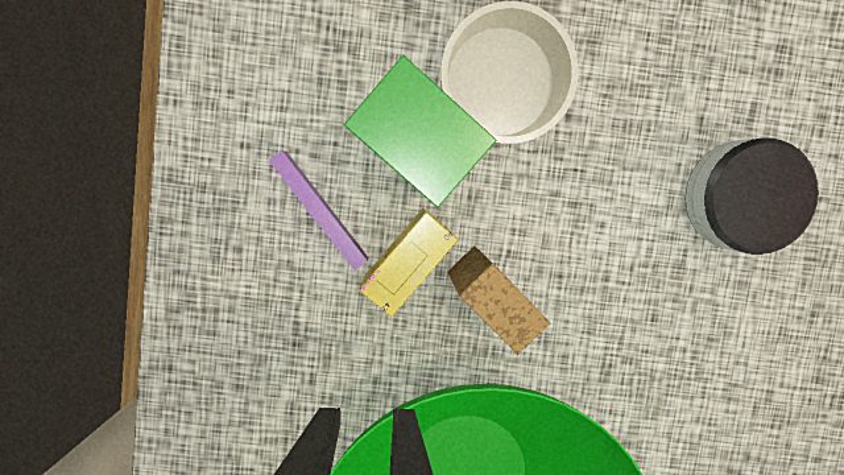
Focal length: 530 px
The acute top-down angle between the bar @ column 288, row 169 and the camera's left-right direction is 53°.
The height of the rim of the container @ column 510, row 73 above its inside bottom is 0.036 meters.
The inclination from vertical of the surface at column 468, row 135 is 90°.
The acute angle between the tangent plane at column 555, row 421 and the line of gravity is 35°.
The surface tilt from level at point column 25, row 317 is 90°.
